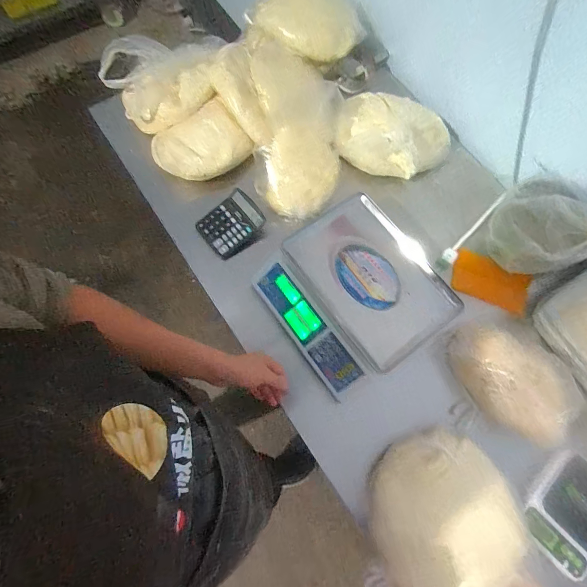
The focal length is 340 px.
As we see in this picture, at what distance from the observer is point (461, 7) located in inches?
35.59

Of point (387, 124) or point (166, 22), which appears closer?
point (387, 124)

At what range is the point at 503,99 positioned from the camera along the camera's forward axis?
111.5cm

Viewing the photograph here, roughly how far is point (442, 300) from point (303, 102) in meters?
0.587

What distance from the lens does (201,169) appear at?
2.845 ft

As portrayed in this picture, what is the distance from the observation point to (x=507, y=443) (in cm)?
85.2

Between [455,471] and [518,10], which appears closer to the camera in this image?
[455,471]

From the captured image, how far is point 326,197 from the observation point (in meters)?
0.847

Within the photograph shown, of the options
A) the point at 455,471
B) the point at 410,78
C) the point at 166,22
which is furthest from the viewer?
the point at 166,22

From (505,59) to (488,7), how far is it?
0.190 m

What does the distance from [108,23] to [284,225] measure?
2282 millimetres

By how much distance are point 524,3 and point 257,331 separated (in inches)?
44.06

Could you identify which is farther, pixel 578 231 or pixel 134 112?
pixel 134 112

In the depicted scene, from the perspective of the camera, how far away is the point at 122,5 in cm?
210.2

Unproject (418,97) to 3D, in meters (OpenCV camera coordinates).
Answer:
(0.417, -0.656, 1.140)

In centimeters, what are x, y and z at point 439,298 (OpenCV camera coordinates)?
(28.8, 1.0, 67.5)

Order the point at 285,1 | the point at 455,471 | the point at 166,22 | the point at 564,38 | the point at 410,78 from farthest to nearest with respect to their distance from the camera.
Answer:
the point at 166,22, the point at 410,78, the point at 285,1, the point at 564,38, the point at 455,471

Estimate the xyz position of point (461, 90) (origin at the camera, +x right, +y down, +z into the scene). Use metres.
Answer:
(0.560, -0.677, 1.137)

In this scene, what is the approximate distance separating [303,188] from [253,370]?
1.552 feet

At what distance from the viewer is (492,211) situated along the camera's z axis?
796 millimetres

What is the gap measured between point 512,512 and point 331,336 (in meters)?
0.430

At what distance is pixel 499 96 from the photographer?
110.7 centimetres

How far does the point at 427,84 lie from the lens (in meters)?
1.112
